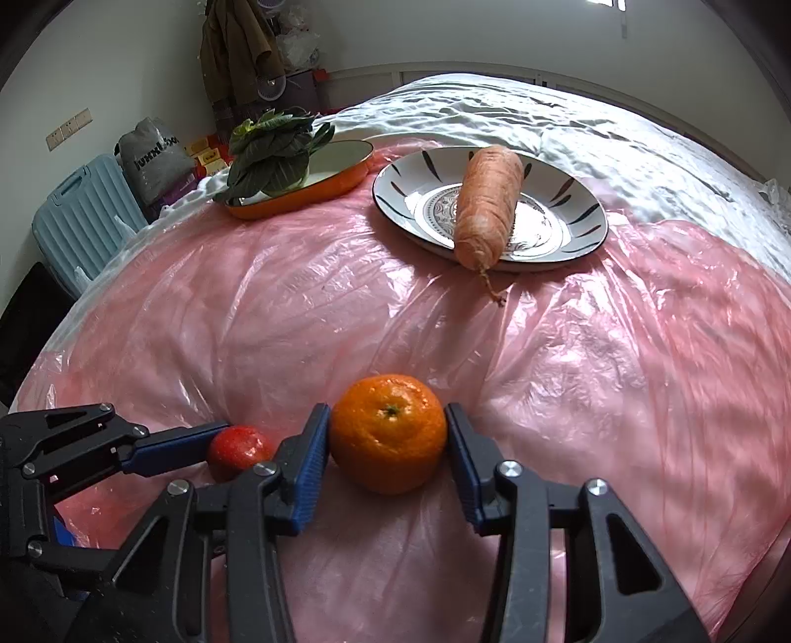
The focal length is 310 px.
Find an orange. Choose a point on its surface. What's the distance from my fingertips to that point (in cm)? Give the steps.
Where the fingertips would meet: pixel (389, 415), depth ≈ 12.9 cm
Orange: pixel (388, 433), depth ≈ 9.3 cm
Ahead = object depth - fingertip depth = 9.3 - 12.9 = -3.6 cm
Right of the fingertips ≈ -0.1 cm
Down from the fingertips ≈ -0.4 cm
Straight-line distance = sqrt(ahead^2 + right^2 + down^2) = sqrt((-3.6)^2 + (-0.1)^2 + (-0.4)^2) = 3.6 cm
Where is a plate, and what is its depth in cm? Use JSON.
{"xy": [584, 222], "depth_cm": 19.6}
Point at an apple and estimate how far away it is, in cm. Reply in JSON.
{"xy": [240, 450], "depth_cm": 10.1}
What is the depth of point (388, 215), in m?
0.195
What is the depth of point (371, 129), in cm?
33.7
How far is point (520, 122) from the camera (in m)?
0.389
